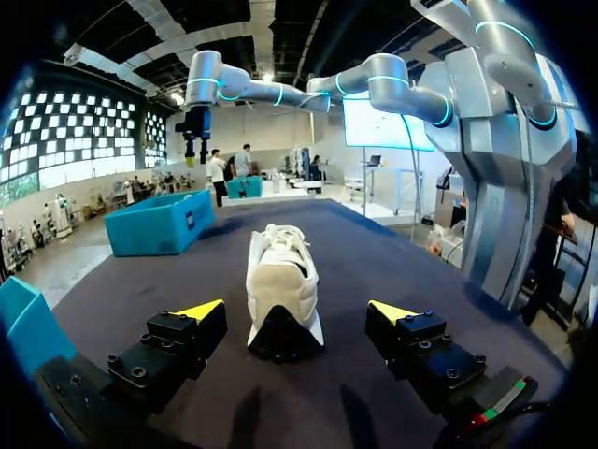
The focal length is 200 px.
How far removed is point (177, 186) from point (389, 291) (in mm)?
7478

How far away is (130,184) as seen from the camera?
4.964 metres

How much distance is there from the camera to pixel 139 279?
1.124ft

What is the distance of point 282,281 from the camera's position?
0.180m

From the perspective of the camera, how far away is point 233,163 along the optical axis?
423.1 centimetres

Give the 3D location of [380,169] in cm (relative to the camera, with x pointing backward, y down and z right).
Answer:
(-332.1, -109.6, 154.4)

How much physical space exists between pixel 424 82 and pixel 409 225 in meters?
2.987

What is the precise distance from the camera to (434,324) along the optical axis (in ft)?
0.202

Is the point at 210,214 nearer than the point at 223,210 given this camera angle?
Yes

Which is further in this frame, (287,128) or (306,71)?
(287,128)

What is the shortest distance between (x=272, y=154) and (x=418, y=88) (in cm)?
661.3

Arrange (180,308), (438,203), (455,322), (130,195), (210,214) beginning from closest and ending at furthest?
(455,322)
(180,308)
(210,214)
(438,203)
(130,195)

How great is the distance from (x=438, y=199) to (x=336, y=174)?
3532 mm

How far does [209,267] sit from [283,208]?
599mm

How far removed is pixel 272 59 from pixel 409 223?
5755mm

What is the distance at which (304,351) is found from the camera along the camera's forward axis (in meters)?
0.194

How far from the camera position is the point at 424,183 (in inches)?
114.01

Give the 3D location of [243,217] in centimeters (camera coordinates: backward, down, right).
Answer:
(-83.5, -5.0, -23.3)

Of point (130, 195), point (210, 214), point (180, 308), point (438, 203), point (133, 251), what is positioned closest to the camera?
point (180, 308)

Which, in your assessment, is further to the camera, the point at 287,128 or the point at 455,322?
the point at 287,128

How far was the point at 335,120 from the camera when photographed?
5.606m

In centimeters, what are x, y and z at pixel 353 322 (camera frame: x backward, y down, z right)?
(-25.0, 13.2, 8.0)

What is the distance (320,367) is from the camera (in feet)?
0.602
